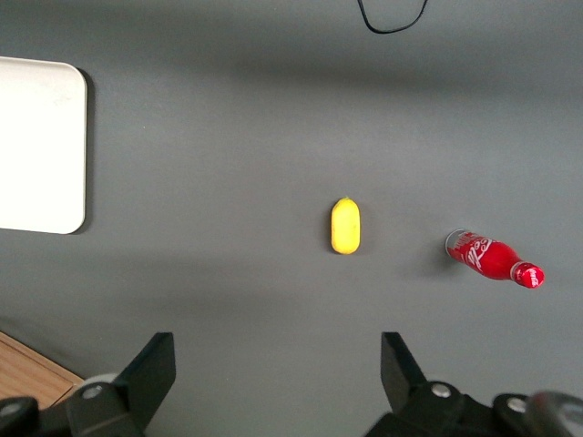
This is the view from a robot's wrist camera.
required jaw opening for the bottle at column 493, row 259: 5.0 cm.
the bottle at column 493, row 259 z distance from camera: 45.3 cm.
